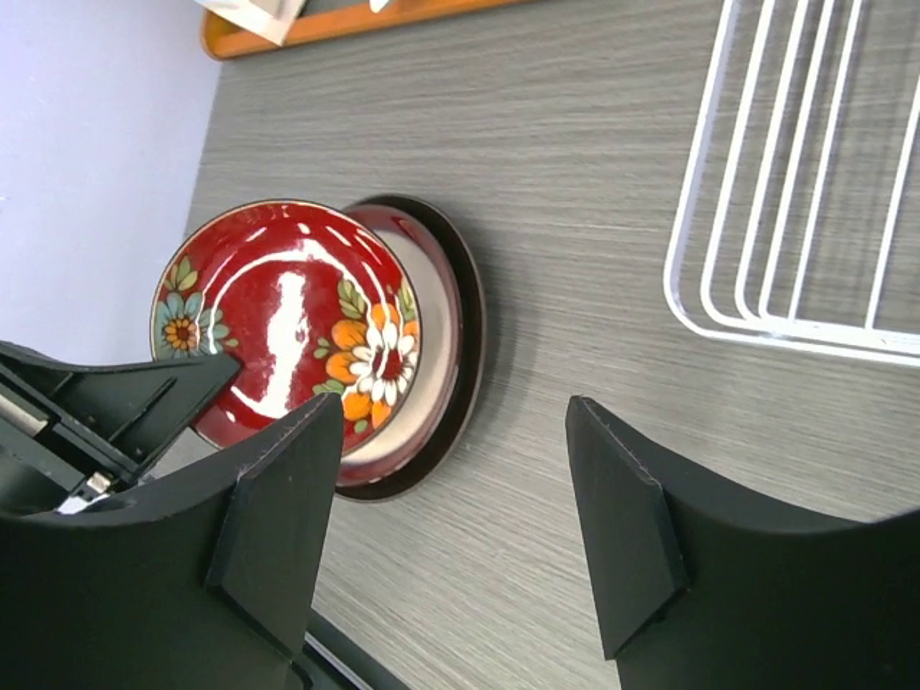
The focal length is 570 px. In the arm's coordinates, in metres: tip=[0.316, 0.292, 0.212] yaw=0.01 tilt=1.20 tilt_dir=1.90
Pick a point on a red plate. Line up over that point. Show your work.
Red plate: at (289, 286)
Going straight down, the gripper lands at: (679, 439)
Error right in the picture ≈ -0.179 m
Error up in the picture ≈ 0.088 m
Picture right, in the arm's axes = (cos(yaw), sin(yaw)) = (cos(0.01), sin(0.01)) = (1.000, 0.010)
Picture up, in the arm's axes = (-sin(yaw), cos(yaw)) = (-0.010, 1.000)
Move = error right × picture right + error up × picture up = -0.179 × (1.000, 0.010) + 0.088 × (-0.010, 1.000) = (-0.180, 0.086) m
New position = tip + move = (0.316, 0.292) + (-0.180, 0.086) = (0.136, 0.378) m
Length of the move = √((-0.180)² + 0.086²) = 0.199 m
Lined up before moving (within 0.02 m)? 0.199 ≥ 0.02, so no
